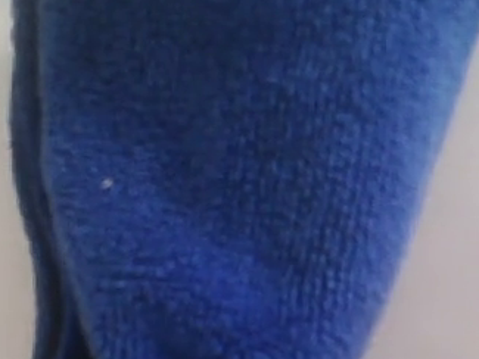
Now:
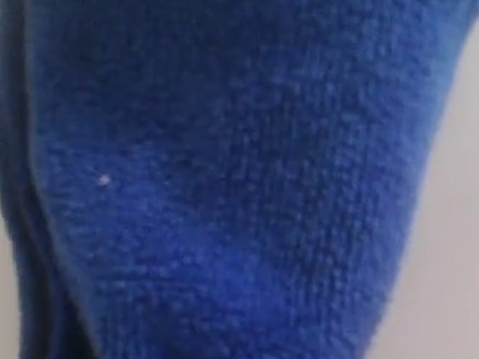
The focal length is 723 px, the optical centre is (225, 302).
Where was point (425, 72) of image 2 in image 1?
moved
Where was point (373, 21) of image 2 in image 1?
moved
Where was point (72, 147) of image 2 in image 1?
moved
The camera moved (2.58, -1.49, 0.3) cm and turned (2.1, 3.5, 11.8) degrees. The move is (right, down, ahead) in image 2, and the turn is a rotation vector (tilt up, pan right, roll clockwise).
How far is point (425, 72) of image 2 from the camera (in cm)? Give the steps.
Match in image 1: it moved, so can't triangulate
Depth ≈ 10.1 cm
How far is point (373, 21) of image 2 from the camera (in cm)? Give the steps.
Match in image 1: it moved, so can't triangulate
Depth ≈ 9.7 cm
